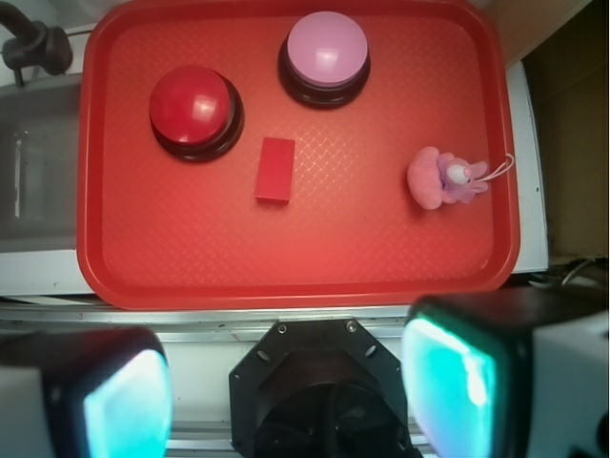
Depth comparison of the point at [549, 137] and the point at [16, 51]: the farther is the point at [549, 137].
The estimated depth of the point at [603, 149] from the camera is 10 in.
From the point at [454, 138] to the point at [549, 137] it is 4 in.
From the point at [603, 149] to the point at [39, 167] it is 23 in.
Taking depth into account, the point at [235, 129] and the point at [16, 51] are 9 in apart.
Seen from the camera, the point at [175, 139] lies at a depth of 10 in.
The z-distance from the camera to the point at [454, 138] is 12 in.
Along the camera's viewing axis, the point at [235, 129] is 11 in out.
